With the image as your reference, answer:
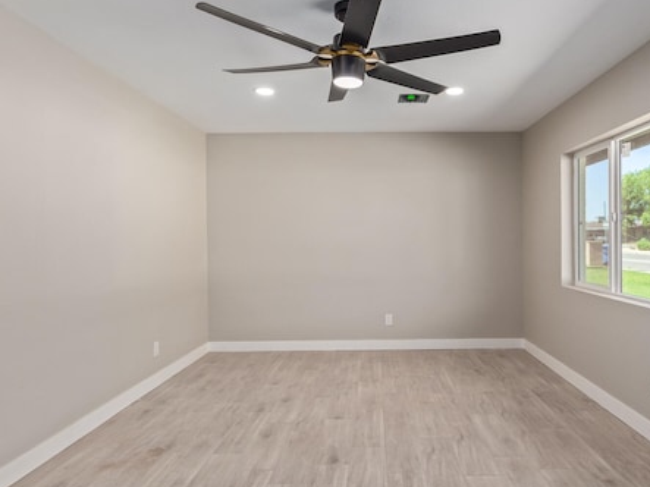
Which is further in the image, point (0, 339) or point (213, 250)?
point (213, 250)

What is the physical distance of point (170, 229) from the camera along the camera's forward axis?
401 cm

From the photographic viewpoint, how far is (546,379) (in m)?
3.38

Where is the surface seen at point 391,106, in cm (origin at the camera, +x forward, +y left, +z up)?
(358, -61, 123)

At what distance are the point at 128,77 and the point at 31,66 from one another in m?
0.75

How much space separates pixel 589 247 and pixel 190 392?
11.8 feet

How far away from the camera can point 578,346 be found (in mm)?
3160

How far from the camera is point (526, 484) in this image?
77.8 inches

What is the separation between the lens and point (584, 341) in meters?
3.06

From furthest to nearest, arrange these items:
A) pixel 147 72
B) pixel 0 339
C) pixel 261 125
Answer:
pixel 261 125 → pixel 147 72 → pixel 0 339

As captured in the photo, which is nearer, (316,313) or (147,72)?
(147,72)

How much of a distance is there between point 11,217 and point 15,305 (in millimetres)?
461

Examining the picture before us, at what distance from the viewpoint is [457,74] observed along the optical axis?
2818mm

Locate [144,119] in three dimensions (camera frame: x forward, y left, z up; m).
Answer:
(3.57, 1.46, 1.03)

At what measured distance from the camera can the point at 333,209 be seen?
4642 mm

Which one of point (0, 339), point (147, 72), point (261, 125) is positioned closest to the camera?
point (0, 339)

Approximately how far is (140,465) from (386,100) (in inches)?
120

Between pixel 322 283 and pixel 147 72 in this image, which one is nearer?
pixel 147 72

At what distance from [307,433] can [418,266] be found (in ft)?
7.84

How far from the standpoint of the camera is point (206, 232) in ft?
15.7

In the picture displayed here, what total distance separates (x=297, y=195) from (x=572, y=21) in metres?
3.18

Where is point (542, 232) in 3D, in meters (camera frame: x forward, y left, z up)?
(3.90, -2.21, 0.11)

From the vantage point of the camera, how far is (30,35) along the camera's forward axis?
8.04ft
